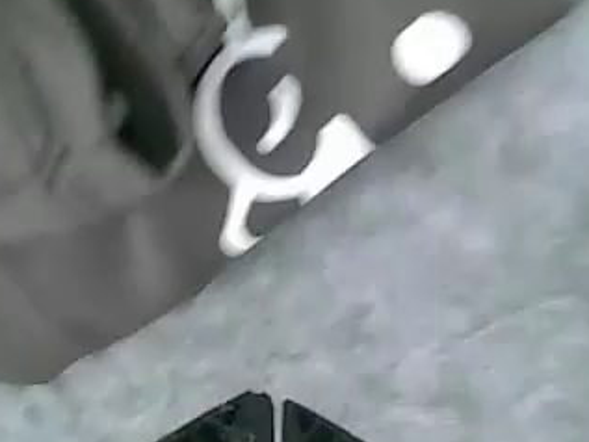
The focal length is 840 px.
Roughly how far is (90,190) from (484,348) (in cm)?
9.5

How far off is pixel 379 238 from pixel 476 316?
0.098ft

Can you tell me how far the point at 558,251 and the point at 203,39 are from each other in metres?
0.09

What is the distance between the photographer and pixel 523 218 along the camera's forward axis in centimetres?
18.0

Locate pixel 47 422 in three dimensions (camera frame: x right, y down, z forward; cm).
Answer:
(-6.2, 5.1, 21.2)

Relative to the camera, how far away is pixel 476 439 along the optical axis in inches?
8.02

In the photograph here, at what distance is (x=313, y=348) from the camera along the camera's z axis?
0.20 metres

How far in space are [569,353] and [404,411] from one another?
42mm

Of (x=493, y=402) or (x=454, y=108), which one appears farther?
(x=493, y=402)

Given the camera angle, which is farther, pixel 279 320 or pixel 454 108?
pixel 279 320

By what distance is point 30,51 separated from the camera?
17.0cm

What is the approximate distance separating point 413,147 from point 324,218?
2.5 cm

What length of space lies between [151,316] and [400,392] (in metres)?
0.06

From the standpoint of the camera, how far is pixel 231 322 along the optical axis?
196mm

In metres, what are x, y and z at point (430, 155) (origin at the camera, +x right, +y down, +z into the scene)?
(0.029, -0.014, 0.176)

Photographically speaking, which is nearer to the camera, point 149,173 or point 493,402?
point 149,173

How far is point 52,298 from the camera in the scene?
0.19 meters

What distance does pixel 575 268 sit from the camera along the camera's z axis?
0.602ft

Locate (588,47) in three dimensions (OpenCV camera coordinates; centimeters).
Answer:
(5.8, -3.4, 16.5)

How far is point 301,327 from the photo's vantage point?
195 mm

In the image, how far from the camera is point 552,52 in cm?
16.7
